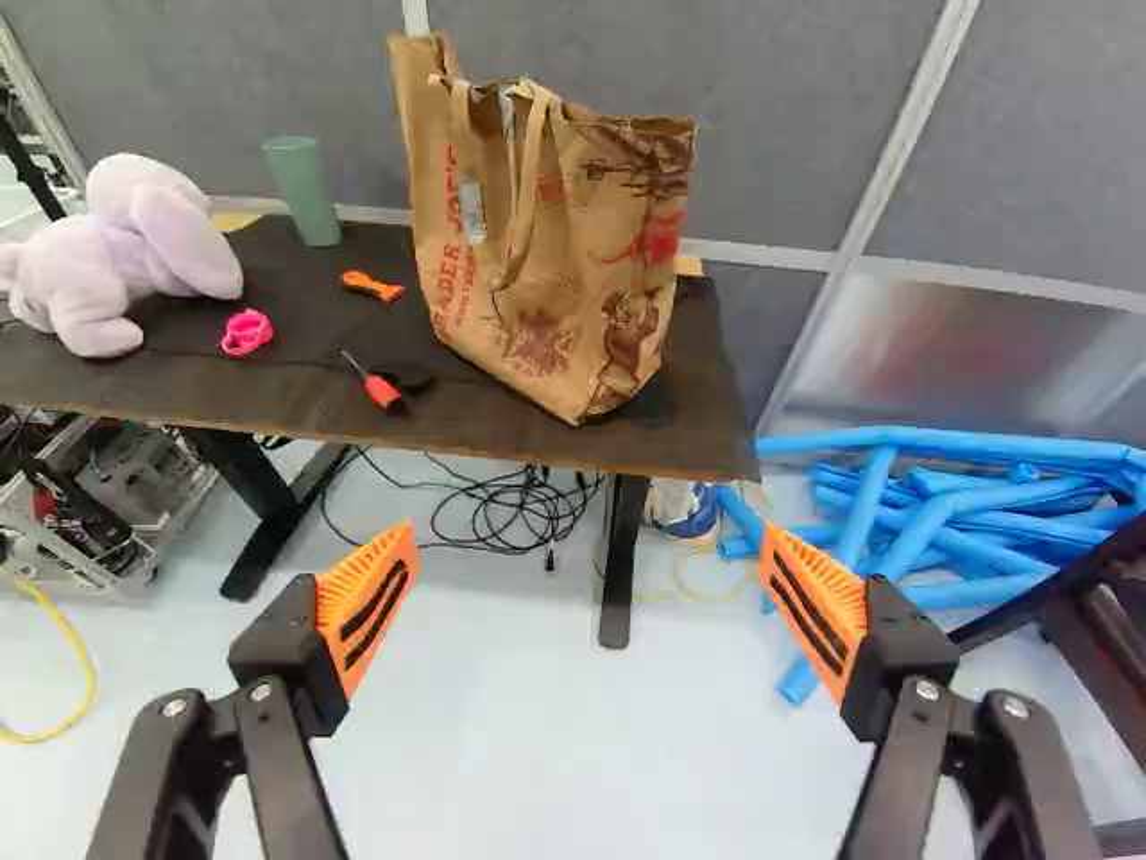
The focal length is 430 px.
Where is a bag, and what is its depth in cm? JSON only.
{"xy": [547, 205], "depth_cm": 44.4}
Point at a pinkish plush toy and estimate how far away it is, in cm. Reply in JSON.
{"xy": [145, 240], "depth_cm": 57.1}
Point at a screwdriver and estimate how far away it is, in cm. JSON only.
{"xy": [380, 389], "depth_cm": 52.7}
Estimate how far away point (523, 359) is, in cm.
53.4
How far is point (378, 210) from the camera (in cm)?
96.2
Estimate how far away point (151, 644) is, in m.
0.91
